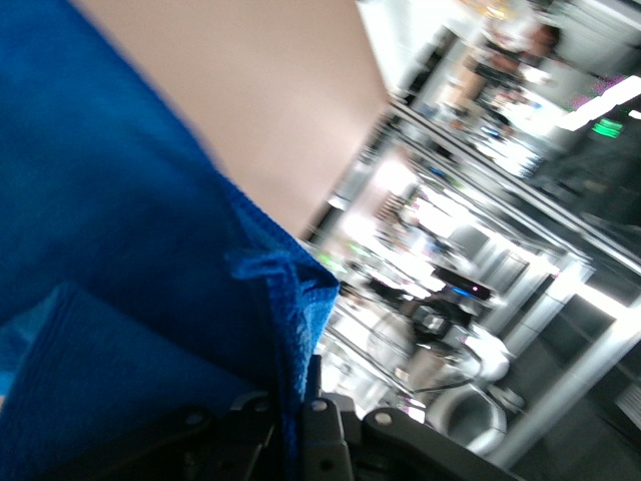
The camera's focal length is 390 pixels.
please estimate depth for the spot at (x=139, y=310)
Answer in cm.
It's 16.3 cm away.
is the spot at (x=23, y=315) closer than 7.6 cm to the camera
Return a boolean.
false
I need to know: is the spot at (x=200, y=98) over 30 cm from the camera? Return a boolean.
true
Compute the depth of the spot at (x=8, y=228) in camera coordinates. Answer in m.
The spot at (x=8, y=228) sits about 0.153 m away.
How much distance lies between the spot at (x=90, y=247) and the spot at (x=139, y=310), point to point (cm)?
~3.4 cm
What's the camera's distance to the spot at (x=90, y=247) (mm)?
Depth: 163 mm.
